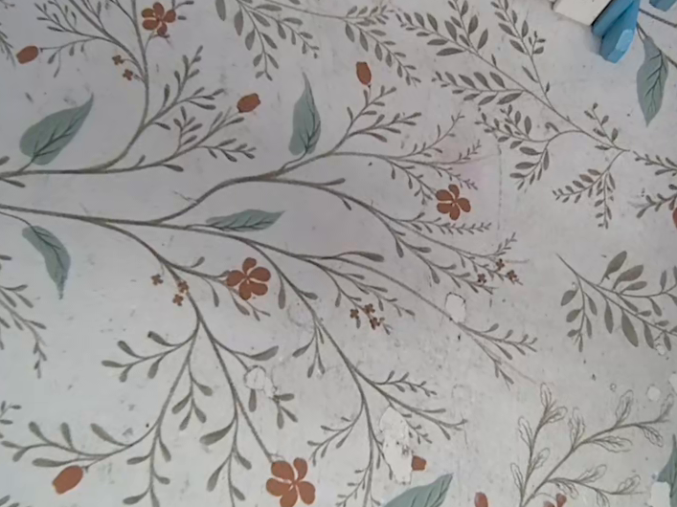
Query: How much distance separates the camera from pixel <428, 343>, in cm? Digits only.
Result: 26.0
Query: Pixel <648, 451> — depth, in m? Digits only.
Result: 0.259
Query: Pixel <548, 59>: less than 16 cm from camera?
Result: No.
